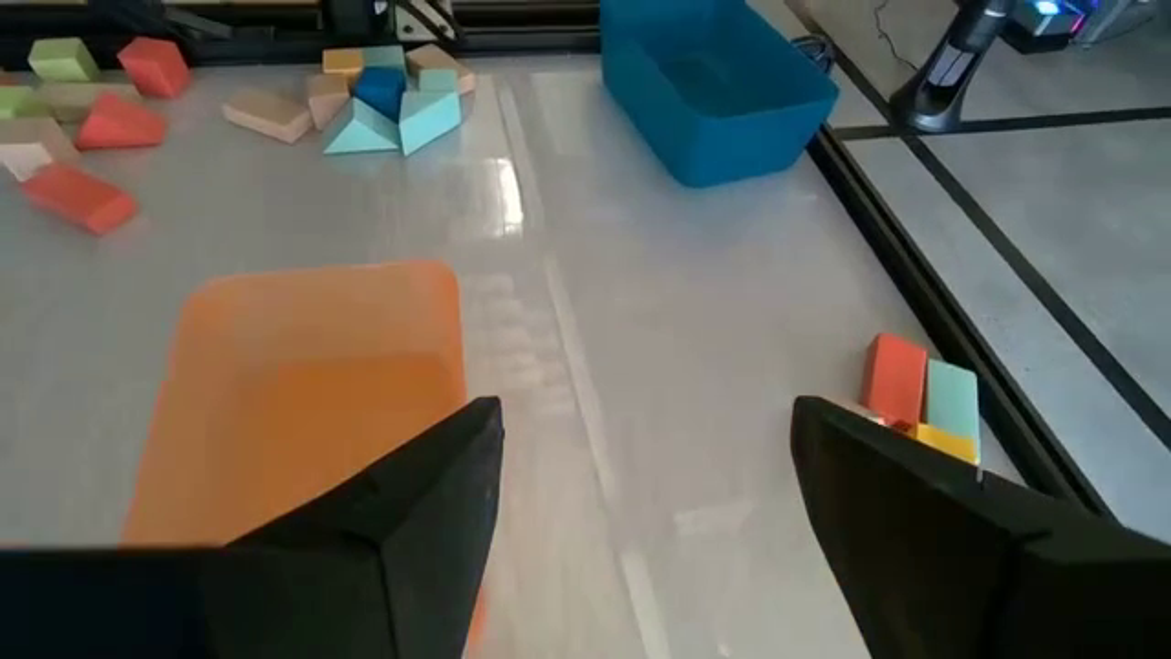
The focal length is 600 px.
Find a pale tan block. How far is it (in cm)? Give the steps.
Pixel: (258, 110)
Endpoints: (229, 100), (308, 129)
Apparent size = √((308 − 229)² + (129 − 100)²) = 84 px
Actual size ≈ 6.9 cm
Distance from the camera = focal length × actual size ÷ apparent size = 600 × 6.9 ÷ 84 = 49.3 cm
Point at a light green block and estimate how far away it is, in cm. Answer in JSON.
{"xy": [59, 57], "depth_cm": 45.1}
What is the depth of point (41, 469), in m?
0.290
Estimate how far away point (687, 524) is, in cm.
30.1
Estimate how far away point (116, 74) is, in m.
0.486
